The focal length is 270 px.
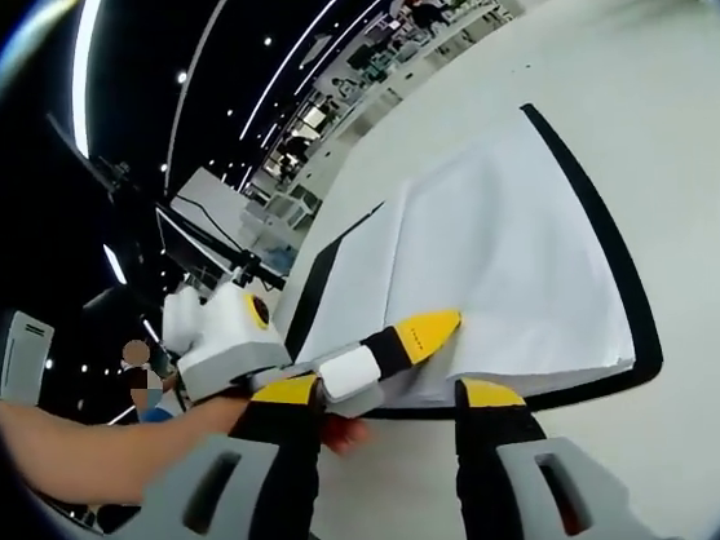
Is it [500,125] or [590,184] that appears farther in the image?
[500,125]

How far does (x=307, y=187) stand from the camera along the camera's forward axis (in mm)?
2939

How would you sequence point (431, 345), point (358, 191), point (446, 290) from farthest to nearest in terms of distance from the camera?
1. point (358, 191)
2. point (446, 290)
3. point (431, 345)

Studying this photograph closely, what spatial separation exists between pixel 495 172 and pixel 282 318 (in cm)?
50.2

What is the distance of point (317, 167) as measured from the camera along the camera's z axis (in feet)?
8.801

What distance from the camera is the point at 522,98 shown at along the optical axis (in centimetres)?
25.6

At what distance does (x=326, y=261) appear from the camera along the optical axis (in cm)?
51.4

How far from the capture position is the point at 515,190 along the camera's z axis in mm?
182

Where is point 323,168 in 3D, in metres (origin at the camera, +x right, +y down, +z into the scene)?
(-0.385, -1.038, 2.659)

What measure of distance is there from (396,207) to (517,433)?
0.323 meters

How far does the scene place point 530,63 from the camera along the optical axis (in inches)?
11.03

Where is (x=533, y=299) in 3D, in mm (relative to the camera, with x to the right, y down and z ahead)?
(95, 17, 129)

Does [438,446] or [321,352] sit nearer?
[438,446]

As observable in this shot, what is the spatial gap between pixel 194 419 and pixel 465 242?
9.07 inches

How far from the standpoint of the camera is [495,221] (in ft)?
0.609

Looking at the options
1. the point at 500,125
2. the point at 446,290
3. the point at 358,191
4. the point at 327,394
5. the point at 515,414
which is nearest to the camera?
the point at 515,414

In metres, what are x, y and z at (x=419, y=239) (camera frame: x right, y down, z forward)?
(0.059, -0.030, 0.265)

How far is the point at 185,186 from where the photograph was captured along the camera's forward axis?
392.2 cm

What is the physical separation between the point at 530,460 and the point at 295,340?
42.0 centimetres

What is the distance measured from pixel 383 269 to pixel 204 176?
5095mm

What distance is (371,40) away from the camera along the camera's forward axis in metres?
3.618

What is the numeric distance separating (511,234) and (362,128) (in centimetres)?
307.6

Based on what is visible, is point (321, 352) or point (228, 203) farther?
point (228, 203)
